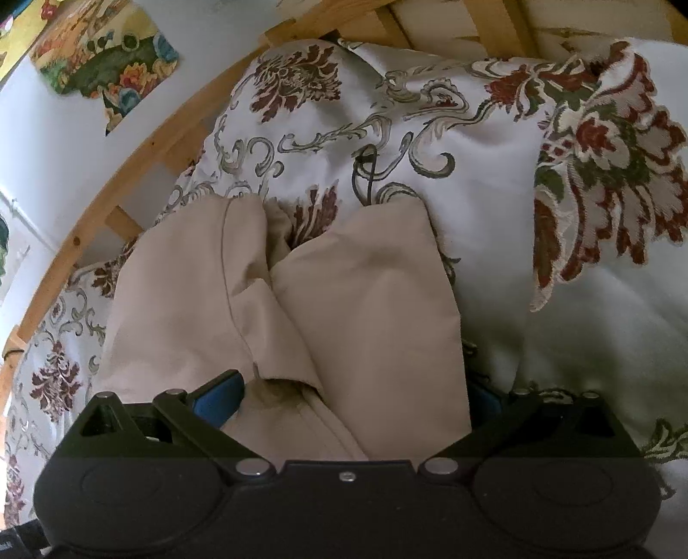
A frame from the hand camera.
**Question:** What depth would a depth sensor at the camera report for the spot at pixel (x=151, y=320) (cm)?
**Answer:** 18.9 cm

**Question:** What depth would a depth sensor at the camera report for the spot at pixel (x=465, y=199) (cm)?
**Answer:** 14.1 cm

**Question:** Measure how far the spot at pixel (x=354, y=234) and the spot at pixel (x=151, y=320) are from each other. Measure in cm.
**Answer:** 14.8 cm

**Question:** depth from camera for the spot at pixel (x=486, y=488)
Measure in cm.
**Answer:** 4.6 cm

